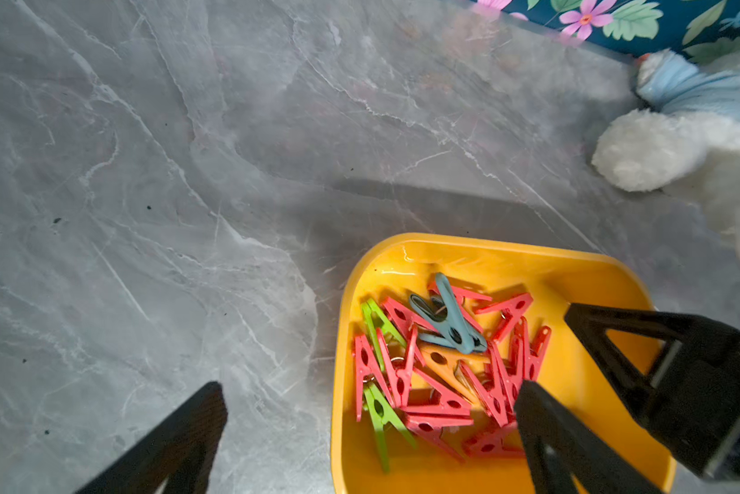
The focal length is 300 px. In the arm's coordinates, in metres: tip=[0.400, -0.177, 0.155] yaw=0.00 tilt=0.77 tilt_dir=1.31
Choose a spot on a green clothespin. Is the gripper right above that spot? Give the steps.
Green clothespin: pixel (383, 414)
Where the gripper would land: (342, 360)
Offset right in the image ≈ 0.039 m
Offset up in the image ≈ -0.042 m
Image right, in the arm's axes = (cos(yaw), sin(yaw)) = (cos(0.00), sin(0.00)) = (1.000, 0.000)
Image up, in the arm's axes = (-sin(yaw), cos(yaw)) = (0.000, 1.000)
Move = offset right × image right + offset up × image up = 0.039 × (1.000, 0.000) + (-0.042) × (0.000, 1.000) = (0.039, -0.042) m
Target = tip + move = (0.400, -0.177) + (0.039, -0.042) = (0.439, -0.219) m
Length of the move = √(0.039² + (-0.042)²) = 0.057 m
Lined up (within 0.02 m)? 0.057 ≥ 0.02, so no
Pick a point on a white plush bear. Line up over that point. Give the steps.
White plush bear: pixel (727, 143)
Where the gripper would land: (342, 360)
Offset right in the image ≈ 0.363 m
Offset up in the image ≈ 0.172 m
Image right, in the arm's axes = (cos(yaw), sin(yaw)) = (cos(0.00), sin(0.00)) = (1.000, 0.000)
Image up, in the arm's axes = (-sin(yaw), cos(yaw)) = (0.000, 1.000)
Move = offset right × image right + offset up × image up = 0.363 × (1.000, 0.000) + 0.172 × (0.000, 1.000) = (0.363, 0.172) m
Target = tip + move = (0.400, -0.177) + (0.363, 0.172) = (0.763, -0.005) m
Length of the move = √(0.363² + 0.172²) = 0.402 m
Lined up before the move (within 0.02 m)? 0.402 ≥ 0.02, so no
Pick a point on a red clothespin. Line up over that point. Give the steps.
Red clothespin: pixel (511, 307)
Where the gripper would land: (342, 360)
Offset right in the image ≈ 0.151 m
Offset up in the image ≈ 0.028 m
Image right, in the arm's axes = (cos(yaw), sin(yaw)) = (cos(0.00), sin(0.00)) = (1.000, 0.000)
Image up, in the arm's axes = (-sin(yaw), cos(yaw)) = (0.000, 1.000)
Move = offset right × image right + offset up × image up = 0.151 × (1.000, 0.000) + 0.028 × (0.000, 1.000) = (0.151, 0.028) m
Target = tip + move = (0.400, -0.177) + (0.151, 0.028) = (0.551, -0.149) m
Length of the move = √(0.151² + 0.028²) = 0.154 m
Lined up before the move (within 0.02 m)? 0.154 ≥ 0.02, so no
